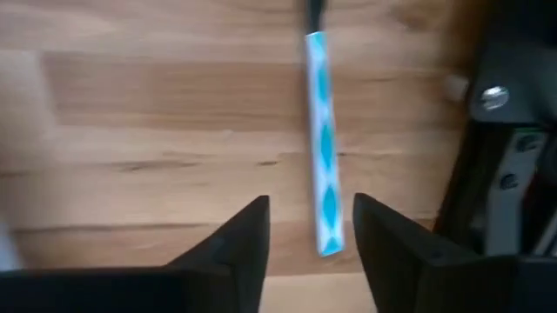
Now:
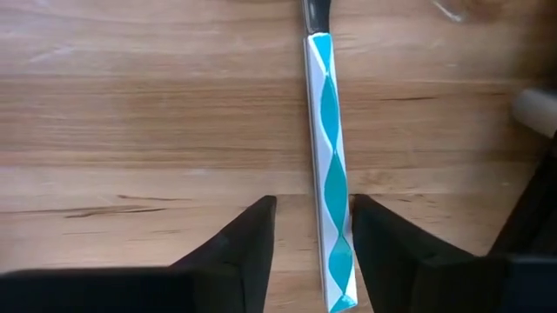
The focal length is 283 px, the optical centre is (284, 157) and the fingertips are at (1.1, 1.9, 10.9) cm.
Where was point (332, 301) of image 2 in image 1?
[324, 242]
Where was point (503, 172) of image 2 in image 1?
[441, 138]
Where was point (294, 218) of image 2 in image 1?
[294, 172]
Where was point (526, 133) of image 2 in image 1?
[454, 108]
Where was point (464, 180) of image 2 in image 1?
[415, 144]
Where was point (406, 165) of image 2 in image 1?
[373, 131]
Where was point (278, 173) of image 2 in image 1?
[283, 135]
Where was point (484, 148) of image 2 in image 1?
[426, 118]
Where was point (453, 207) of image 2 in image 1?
[410, 165]
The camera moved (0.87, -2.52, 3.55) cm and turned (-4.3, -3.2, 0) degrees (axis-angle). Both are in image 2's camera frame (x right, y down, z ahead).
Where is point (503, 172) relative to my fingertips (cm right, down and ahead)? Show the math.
In image 1: (441, 138)
Lens distortion: small
Without the rotation = (441, 138) rotated by (4.3, 3.2, 0) degrees = (464, 116)
Shift in y = 116 - 172 = -56 px
Pixels from centre = 116 - 157 = -41 px
Depth = (focal length * move down - pixels from centre * move ahead) / shift = (283 * (-2.52) - (-41) * 3.55) / (-56) = (-713.16 - (-145.55)) / (-56) = -567.61 / (-56) = 10.1 cm
Right of the camera = (x - centre x) * depth / focal length = (503 - 284) * 10.1 / 283 = 7.8 cm
Down from the camera = (y - centre y) * depth / focal length = (172 - 157) * 10.1 / 283 = 0.5 cm
Offset = (right, down, depth) - fingertips = (7.8, 0.5, 10.1) - (1.1, 1.9, 10.9) = (6.7, -1.4, -0.8) cm
Would closing now pinch that exact spot? no
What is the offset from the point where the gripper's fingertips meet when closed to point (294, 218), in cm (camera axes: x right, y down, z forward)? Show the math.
In image 1: (294, 172)
Lens distortion: small
Without the rotation = (294, 172) rotated by (4.3, 3.2, 0) degrees = (310, 151)
Shift in y = 151 - 218 = -67 px
Pixels from centre = 151 - 157 = -6 px
Depth = (focal length * move down - pixels from centre * move ahead) / shift = (283 * (-2.52) - (-6) * 3.55) / (-67) = (-713.16 - (-21.3)) / (-67) = -691.86 / (-67) = 10.3 cm
Right of the camera = (x - centre x) * depth / focal length = (294 - 284) * 10.3 / 283 = 0.4 cm
Down from the camera = (y - centre y) * depth / focal length = (218 - 157) * 10.3 / 283 = 2.2 cm
Offset = (right, down, depth) - fingertips = (0.4, 2.2, 10.3) - (1.1, 1.9, 10.9) = (-0.7, 0.3, -0.6) cm
Would closing now pinch that exact spot? yes
